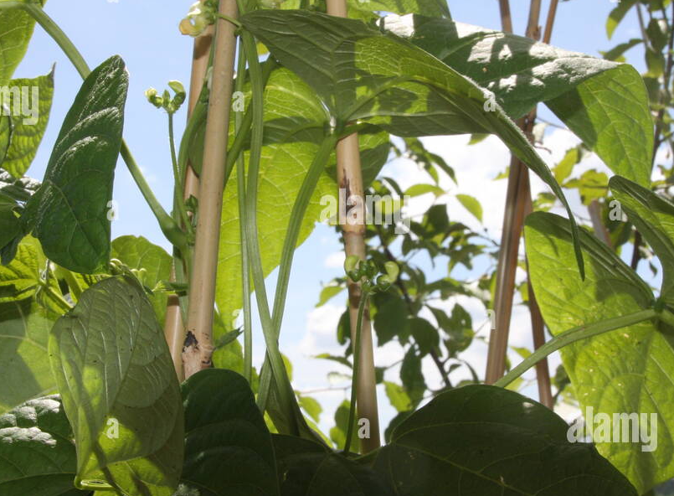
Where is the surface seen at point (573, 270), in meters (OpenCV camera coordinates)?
(0.15, 0.01, 0.53)

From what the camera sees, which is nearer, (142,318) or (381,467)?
(142,318)

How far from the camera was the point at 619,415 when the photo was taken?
20.8 inches

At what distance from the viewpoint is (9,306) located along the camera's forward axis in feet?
1.53

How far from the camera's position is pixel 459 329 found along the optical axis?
1.27 metres

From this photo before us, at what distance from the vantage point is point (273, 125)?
0.47 meters

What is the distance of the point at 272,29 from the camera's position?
0.37m

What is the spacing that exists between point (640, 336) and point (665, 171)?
39.5 inches

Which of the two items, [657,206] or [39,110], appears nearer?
[657,206]

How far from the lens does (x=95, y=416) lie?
27 cm

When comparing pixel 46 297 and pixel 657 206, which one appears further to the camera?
pixel 46 297

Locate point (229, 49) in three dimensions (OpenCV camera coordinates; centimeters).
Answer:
(-5, -9, 39)

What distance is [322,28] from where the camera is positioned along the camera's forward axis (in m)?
0.36

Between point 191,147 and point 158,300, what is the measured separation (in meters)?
0.12

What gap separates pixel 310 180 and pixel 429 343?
713 millimetres

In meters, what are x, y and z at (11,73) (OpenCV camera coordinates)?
(-0.21, -0.11, 0.55)

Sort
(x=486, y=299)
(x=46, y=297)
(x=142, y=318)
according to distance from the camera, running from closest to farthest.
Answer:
(x=142, y=318), (x=46, y=297), (x=486, y=299)

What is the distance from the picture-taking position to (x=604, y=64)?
0.39 meters

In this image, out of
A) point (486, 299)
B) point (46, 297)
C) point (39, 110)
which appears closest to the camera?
point (46, 297)

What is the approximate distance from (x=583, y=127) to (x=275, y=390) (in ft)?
0.73

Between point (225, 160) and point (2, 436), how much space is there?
0.15m

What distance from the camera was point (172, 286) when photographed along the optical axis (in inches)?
14.8

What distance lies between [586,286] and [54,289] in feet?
1.07
